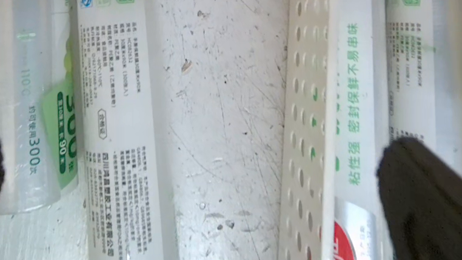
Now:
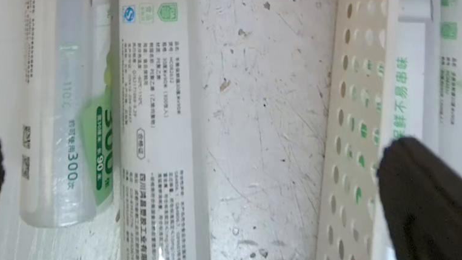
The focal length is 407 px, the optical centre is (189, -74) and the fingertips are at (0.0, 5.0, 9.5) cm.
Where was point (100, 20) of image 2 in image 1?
[58, 7]
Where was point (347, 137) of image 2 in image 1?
[302, 103]
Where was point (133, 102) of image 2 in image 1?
[93, 84]
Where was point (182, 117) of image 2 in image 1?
[142, 95]
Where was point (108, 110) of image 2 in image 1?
[70, 95]
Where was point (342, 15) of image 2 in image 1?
out of view
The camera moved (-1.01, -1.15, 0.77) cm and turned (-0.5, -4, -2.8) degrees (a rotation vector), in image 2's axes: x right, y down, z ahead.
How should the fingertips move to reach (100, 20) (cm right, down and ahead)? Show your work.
In image 1: (58, 7)
Lens distortion: small
With the camera's turn undone = (58, 7) rotated by (0.5, 4, 2.8) degrees = (85, -4)
Parallax in y = -4 - 20 = -24 px
Pixels from centre = -4 - (-74) = 70 px
Depth = (focal length * move down - pixels from centre * move ahead) / parallax = (407 * (-1.15) - 70 * 0.77) / (-24) = (-468.05 - 53.9) / (-24) = -521.95 / (-24) = 21.7 cm
Right of the camera ~ -4.8 cm
Down from the camera ~ 4.7 cm
Offset = (right, down, depth) - fingertips = (-4.8, 4.7, 21.7) - (0.0, 5.0, 9.5) = (-4.8, -0.3, 12.2) cm
Between the fingers? no
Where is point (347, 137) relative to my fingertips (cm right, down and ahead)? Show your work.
In image 1: (302, 103)
Lens distortion: small
With the camera's turn undone = (302, 103) rotated by (0.5, 4, 2.8) degrees = (324, 109)
Parallax in y = 109 - 137 = -28 px
Pixels from centre = 109 - (-74) = 183 px
Depth = (focal length * move down - pixels from centre * move ahead) / parallax = (407 * (-1.15) - 183 * 0.77) / (-28) = (-468.05 - 140.91) / (-28) = -608.96 / (-28) = 21.7 cm
Right of the camera ~ 8.5 cm
Down from the camera ~ 10.6 cm
Offset = (right, down, depth) - fingertips = (8.5, 10.6, 21.7) - (0.0, 5.0, 9.5) = (8.5, 5.6, 12.2) cm
Between the fingers? no
